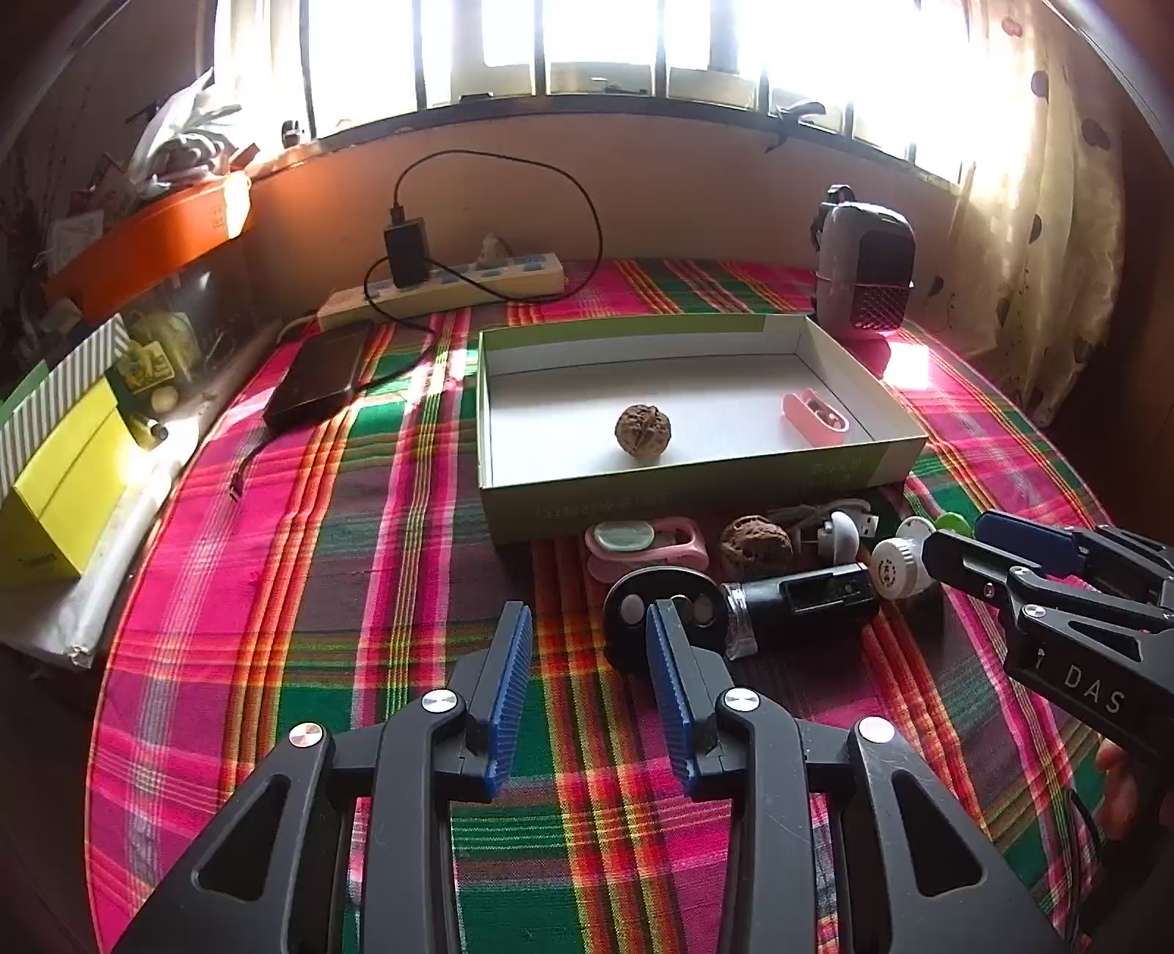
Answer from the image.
Query: To make the centring error on the black power bank worse, should the camera be rotated right or left?
a: right
b: left
Result: a
Query: Sorting objects by depth in ascending order, with depth measured from the camera, which comes last, the power strip or the black round-headed torch?
a: the black round-headed torch
b: the power strip
Result: b
Query: If the walnut were stacked directly on top of the black power bank, which way would the walnut have to shift sideways in the image: right or left?
a: left
b: right
Result: a
Query: If we want the power strip and the black round-headed torch less likely to touch, which way should the black round-headed torch be nudged sideways in the picture, left or right?
a: left
b: right
Result: b
Query: After mirroring the image left-to-right, would the power strip sit to the right or left of the walnut?
a: right
b: left
Result: a
Query: In 'the black round-headed torch is ___ the camera than the power strip', which phrase, closer to or farther from, would make the sentence right?
a: closer to
b: farther from
Result: a
